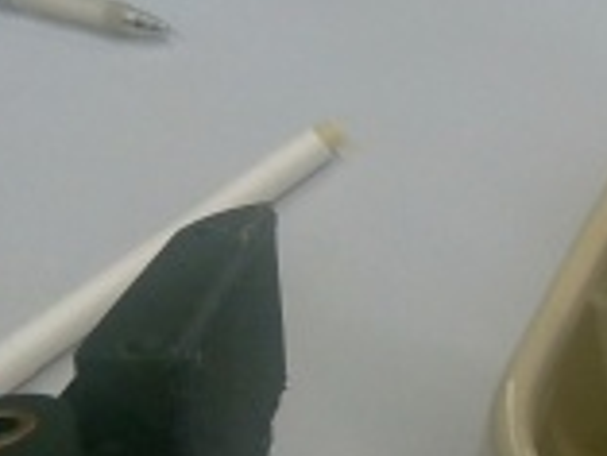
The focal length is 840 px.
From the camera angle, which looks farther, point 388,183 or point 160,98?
point 160,98

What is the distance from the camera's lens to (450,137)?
0.292 meters

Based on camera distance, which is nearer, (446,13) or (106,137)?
(106,137)

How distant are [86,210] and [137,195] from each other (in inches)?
0.63

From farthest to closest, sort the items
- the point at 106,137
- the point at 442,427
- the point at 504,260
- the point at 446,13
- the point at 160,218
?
the point at 446,13
the point at 106,137
the point at 160,218
the point at 504,260
the point at 442,427

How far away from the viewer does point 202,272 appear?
88 mm

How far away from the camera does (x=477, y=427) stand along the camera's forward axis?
0.742 feet

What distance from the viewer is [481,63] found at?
0.314 m

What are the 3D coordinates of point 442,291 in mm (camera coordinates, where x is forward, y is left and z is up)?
(254, -43, -20)

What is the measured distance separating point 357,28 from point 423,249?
106mm

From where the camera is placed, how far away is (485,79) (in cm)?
30.8

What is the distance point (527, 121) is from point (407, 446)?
0.131m

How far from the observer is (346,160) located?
29.0cm

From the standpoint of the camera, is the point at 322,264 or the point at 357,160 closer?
the point at 322,264

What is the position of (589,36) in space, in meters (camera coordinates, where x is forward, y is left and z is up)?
(0.319, -0.112, 0.075)

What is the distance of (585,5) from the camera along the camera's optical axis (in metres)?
0.330

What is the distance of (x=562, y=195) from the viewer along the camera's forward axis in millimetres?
274

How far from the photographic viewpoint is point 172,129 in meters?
0.303

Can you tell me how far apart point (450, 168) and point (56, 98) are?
0.140 meters

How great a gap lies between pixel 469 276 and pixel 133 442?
0.193 metres

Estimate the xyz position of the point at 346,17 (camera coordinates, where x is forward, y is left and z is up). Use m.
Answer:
(0.333, -0.018, 0.082)

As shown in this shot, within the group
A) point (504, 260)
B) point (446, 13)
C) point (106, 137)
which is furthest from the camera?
point (446, 13)

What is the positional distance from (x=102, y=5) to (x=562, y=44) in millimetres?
173
